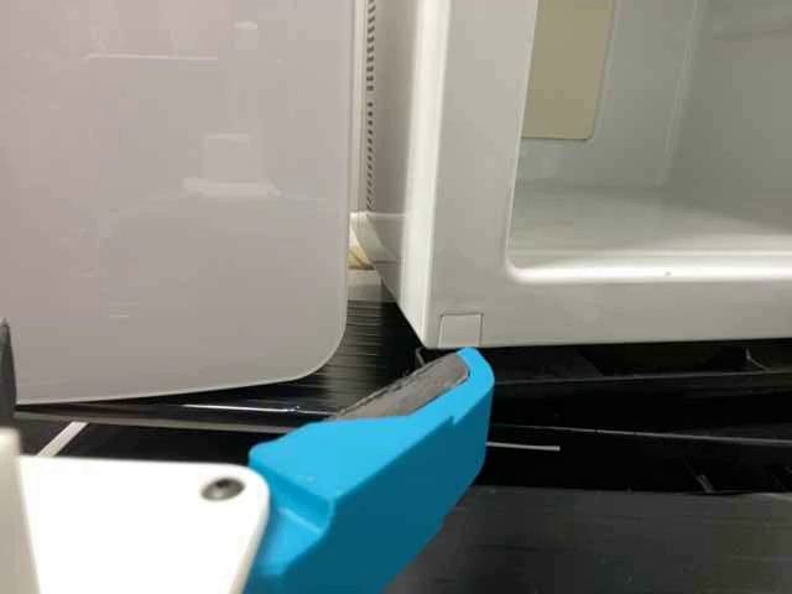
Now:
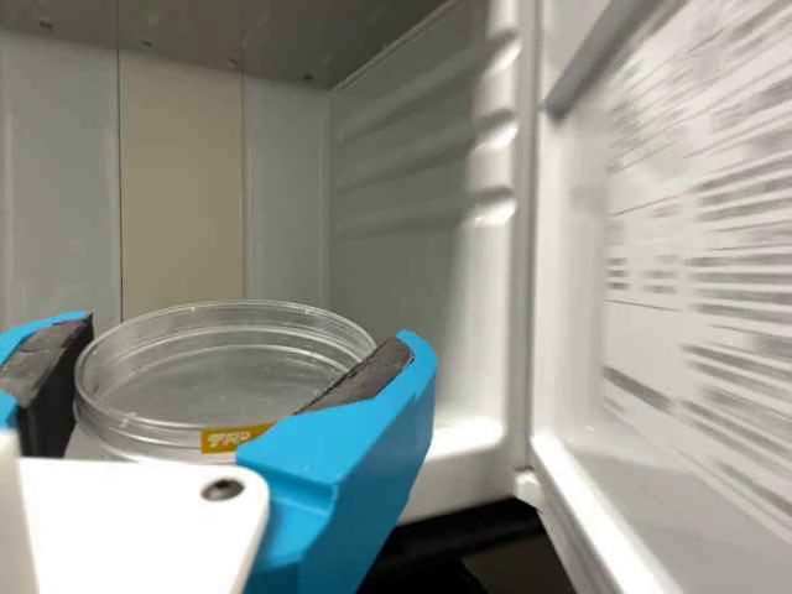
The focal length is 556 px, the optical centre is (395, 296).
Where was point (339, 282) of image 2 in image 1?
[707, 92]
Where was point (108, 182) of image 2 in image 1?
out of view
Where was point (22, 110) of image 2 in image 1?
out of view
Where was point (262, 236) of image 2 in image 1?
[628, 36]
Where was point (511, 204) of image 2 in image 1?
out of view
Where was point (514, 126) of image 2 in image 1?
out of view
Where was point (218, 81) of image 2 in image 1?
out of view
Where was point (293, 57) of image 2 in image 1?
out of view
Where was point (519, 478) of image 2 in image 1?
out of view
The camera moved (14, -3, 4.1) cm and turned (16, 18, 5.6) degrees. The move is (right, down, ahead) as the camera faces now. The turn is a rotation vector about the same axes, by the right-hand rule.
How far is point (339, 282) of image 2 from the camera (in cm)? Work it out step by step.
Match in image 1: (707, 92)
Lens distortion: small
Without the rotation = (707, 92) rotated by (-16, -18, -5.6) degrees = (484, 252)
Parallax in x = 484 - 339 = 145 px
Pixels from centre = 484 - 395 = 89 px
Depth = (focal length × move right - pixels from centre × move ahead) / parallax = (556 × 14 - 89 × 4.1) / 145 = (7784 - 364.9) / 145 = 7419.1 / 145 = 51.2 cm
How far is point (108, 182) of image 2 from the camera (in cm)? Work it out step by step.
Match in image 1: out of view, so can't triangulate
Estimated depth ≈ 45.8 cm
